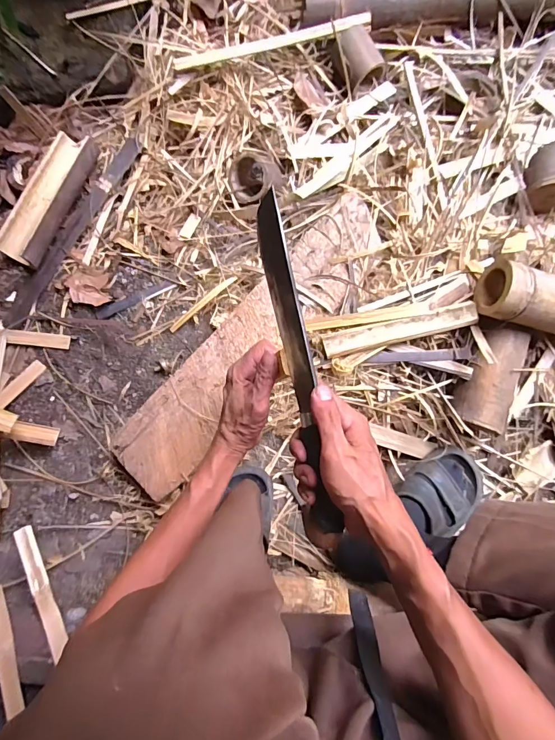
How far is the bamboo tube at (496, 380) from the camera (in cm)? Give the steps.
Edge pixels: (505, 328), (476, 426)
True span ≈ 16.0 cm
Span in the image = √((505 - 476)² + (426 - 328)²) = 102 px
Focal length ≈ 390 px
Depth = focal length · true span / span in the image = 390 · 16.0 / 102 = 61.2 cm
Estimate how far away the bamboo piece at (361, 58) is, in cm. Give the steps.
Edge pixels: (340, 32), (366, 80)
True span ≈ 9.7 cm
Span in the image = √((366 - 340)² + (80 - 32)²) = 55 px
Depth = focal length · true span / span in the image = 390 · 9.7 / 55 = 68.8 cm
